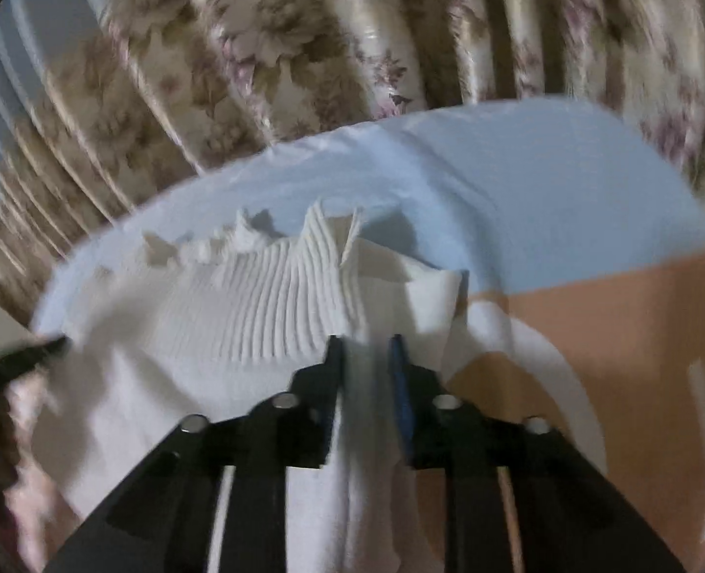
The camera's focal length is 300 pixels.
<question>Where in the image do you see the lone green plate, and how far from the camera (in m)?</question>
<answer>I don't see the lone green plate anywhere in the frame.</answer>
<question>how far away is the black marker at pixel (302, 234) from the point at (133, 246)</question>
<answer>No black marker in view, so I can't say.</answer>
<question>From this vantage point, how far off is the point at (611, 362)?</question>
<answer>The camera is separated from the point at (611, 362) by 0.101 m.</answer>
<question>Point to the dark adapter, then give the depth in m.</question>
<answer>No dark adapter in view, so I can't say.</answer>
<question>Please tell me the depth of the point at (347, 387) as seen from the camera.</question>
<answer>Along the camera's viewing axis, the point at (347, 387) is 0.115 m out.</answer>
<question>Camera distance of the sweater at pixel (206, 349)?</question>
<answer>The range from the camera to the sweater at pixel (206, 349) is 0.165 m.</answer>
